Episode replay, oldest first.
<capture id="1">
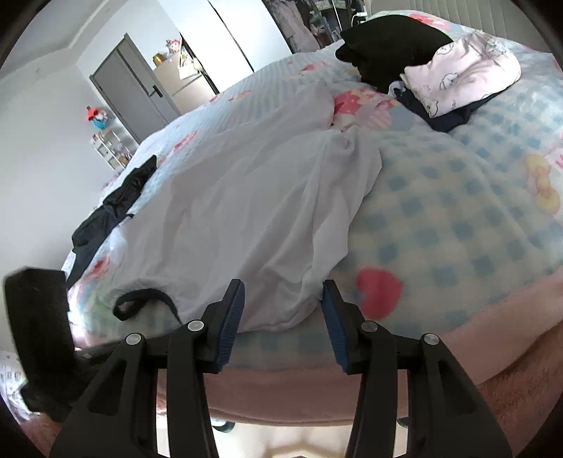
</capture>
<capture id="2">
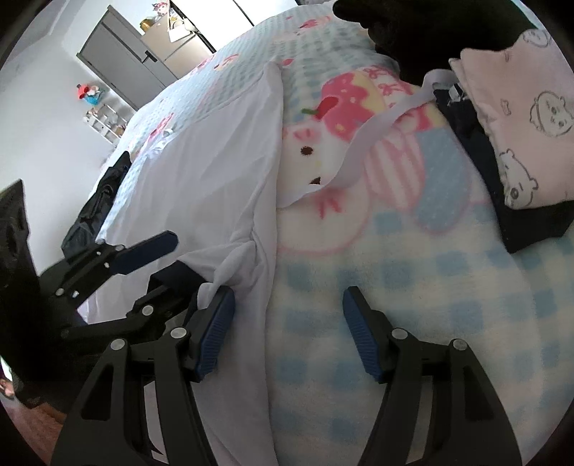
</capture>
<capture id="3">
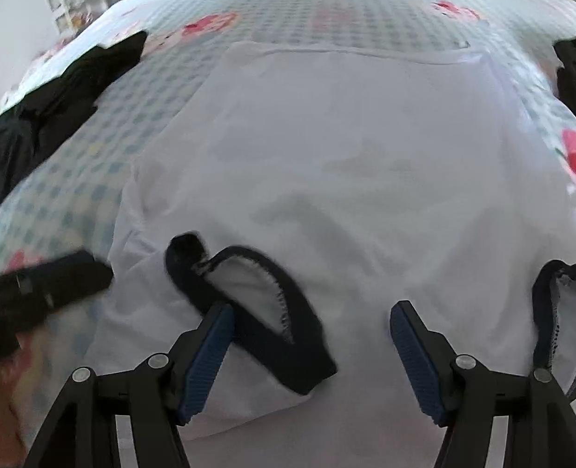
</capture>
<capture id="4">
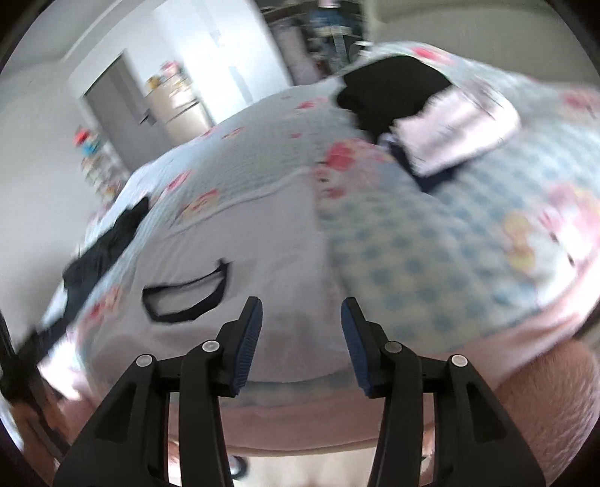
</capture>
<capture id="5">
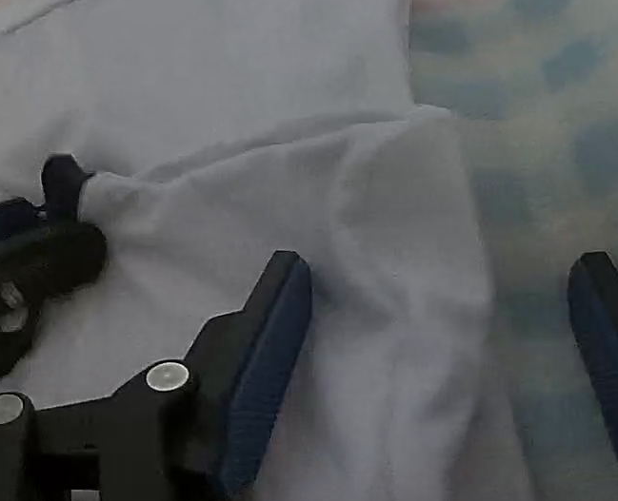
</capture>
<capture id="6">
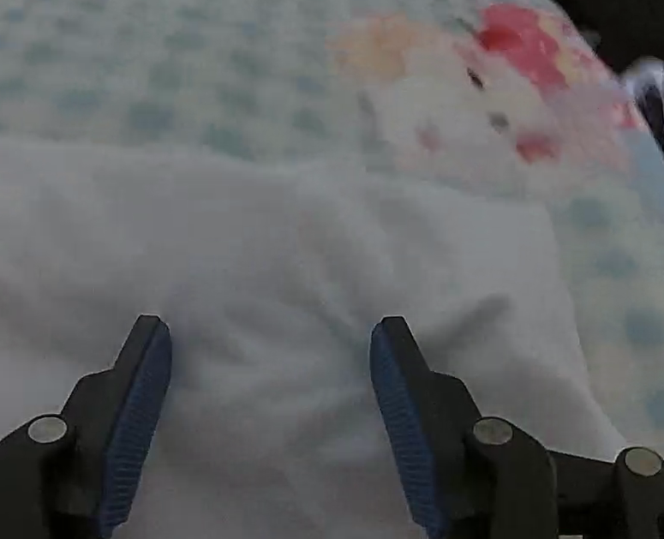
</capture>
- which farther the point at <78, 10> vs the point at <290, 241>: The point at <78, 10>.
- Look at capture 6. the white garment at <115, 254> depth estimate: 12.5 centimeters.
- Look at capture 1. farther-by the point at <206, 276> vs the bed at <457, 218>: 7.6 centimeters.
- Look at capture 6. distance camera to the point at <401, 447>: 9.5 centimeters.
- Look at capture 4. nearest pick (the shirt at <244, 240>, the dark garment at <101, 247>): The shirt.
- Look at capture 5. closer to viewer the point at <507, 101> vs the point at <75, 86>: The point at <507, 101>.
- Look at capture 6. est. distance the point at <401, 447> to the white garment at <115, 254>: 8.3 centimeters.
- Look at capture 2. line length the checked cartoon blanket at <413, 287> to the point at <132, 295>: 24.7 centimeters.
